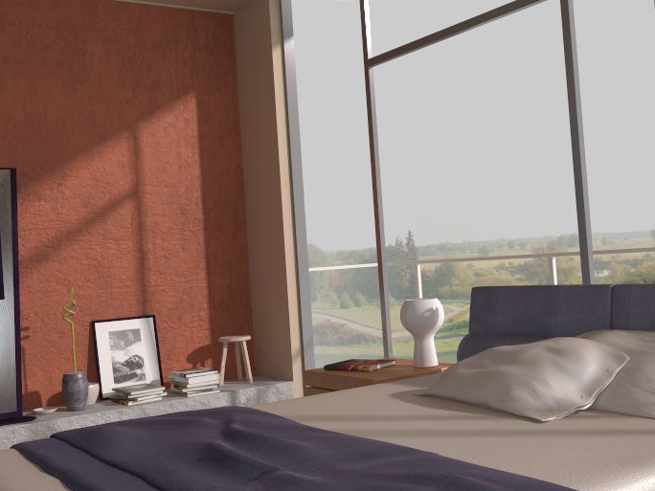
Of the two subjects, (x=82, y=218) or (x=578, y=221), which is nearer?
(x=578, y=221)

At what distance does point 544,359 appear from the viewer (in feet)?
9.85

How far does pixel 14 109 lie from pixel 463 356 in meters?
3.68

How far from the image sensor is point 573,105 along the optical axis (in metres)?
4.04

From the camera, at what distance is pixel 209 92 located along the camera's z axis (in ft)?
21.7

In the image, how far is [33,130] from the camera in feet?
19.3

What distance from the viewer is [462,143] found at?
2286cm

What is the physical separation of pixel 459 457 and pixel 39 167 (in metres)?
4.40

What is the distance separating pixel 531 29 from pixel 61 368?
63.9ft

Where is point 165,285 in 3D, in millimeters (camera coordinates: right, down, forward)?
(-1200, 296, 6346)

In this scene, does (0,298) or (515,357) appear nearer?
(515,357)

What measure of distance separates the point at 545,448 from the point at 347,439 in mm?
588

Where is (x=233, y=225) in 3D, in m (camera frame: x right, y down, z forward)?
(-0.74, -0.16, 6.67)

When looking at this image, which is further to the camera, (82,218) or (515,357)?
(82,218)

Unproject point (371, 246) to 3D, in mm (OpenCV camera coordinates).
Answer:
(1192, 24, 23125)

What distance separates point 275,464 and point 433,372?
6.49 feet

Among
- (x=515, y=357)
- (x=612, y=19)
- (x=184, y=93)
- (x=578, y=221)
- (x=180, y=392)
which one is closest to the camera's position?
(x=515, y=357)

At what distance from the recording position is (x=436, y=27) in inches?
904

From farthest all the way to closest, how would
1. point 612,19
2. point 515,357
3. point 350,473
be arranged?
1. point 612,19
2. point 515,357
3. point 350,473

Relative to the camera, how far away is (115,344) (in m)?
6.08

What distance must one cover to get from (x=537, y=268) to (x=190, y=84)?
57.4 ft

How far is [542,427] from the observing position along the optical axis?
265 cm

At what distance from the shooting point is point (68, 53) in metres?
6.04
